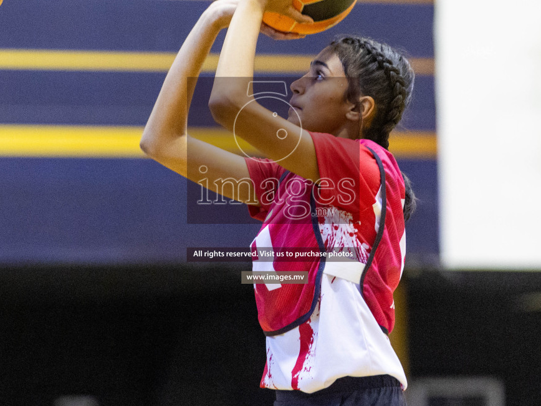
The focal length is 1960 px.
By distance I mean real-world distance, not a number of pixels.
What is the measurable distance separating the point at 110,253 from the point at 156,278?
15.3ft

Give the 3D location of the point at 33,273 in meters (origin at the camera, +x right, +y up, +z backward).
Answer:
(-2.20, -0.65, -18.21)

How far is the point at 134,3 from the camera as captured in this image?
15390 mm

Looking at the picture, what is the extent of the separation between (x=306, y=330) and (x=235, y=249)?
784 centimetres

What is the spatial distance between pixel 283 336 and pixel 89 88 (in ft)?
33.5

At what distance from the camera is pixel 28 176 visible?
49.1 ft

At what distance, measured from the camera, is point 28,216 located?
1500 centimetres

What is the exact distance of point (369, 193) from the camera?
5.09 m

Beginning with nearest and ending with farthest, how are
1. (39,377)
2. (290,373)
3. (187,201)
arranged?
(290,373) < (187,201) < (39,377)

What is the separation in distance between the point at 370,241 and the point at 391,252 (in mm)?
97

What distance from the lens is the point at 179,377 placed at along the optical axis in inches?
917

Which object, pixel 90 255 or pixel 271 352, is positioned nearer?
pixel 271 352

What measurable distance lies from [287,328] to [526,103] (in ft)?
36.1

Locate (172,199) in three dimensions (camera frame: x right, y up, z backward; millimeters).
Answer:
(-759, 29, -15150)

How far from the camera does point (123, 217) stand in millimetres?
15144

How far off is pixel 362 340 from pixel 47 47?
1051 centimetres

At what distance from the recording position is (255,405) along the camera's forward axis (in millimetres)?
22998

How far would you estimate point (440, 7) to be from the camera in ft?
52.1

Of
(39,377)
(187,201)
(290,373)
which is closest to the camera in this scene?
(290,373)

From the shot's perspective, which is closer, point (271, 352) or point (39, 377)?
point (271, 352)

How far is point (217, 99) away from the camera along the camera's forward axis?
4.69m

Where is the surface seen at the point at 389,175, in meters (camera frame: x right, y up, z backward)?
(0.32, 0.07, -5.18)

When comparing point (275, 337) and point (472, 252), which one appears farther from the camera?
point (472, 252)
